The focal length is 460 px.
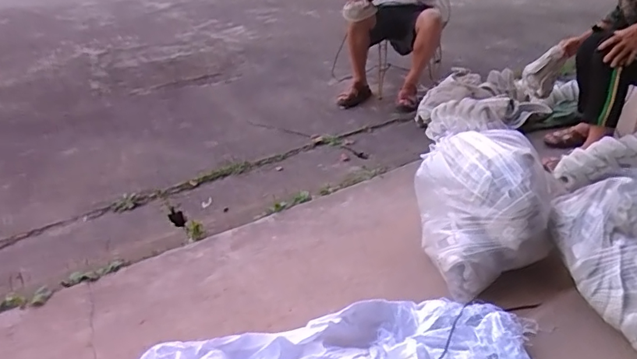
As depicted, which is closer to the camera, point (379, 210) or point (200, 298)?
point (200, 298)

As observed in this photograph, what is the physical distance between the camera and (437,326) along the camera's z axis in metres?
1.020

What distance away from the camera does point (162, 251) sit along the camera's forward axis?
146.5 centimetres

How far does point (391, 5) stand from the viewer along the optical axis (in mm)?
2597

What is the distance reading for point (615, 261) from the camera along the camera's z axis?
992 mm

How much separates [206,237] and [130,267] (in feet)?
0.788

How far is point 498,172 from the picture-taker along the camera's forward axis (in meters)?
1.167

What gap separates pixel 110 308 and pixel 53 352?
16.9 centimetres

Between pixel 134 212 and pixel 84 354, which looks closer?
pixel 84 354

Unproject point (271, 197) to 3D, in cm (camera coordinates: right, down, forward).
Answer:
(-17.3, 6.6, 170.8)

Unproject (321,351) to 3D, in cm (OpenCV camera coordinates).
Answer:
(0.7, 35.3, 95.2)

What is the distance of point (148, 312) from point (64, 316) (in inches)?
8.56

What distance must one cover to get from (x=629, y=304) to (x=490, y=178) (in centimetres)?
39.5

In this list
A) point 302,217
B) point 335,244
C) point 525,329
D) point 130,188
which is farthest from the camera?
point 130,188

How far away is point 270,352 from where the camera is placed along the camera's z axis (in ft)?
3.245

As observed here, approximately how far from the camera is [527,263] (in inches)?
46.59

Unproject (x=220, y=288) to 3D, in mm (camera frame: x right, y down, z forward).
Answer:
(-264, 294, 1251)

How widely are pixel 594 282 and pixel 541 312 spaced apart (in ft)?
0.471

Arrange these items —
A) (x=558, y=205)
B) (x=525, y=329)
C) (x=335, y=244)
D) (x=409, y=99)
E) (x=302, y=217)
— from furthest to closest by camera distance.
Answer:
1. (x=409, y=99)
2. (x=302, y=217)
3. (x=335, y=244)
4. (x=558, y=205)
5. (x=525, y=329)

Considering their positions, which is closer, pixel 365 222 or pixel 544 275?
pixel 544 275

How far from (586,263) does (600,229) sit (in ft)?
0.307

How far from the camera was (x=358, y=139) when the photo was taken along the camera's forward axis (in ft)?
7.324

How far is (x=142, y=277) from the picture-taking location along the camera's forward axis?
130.4cm
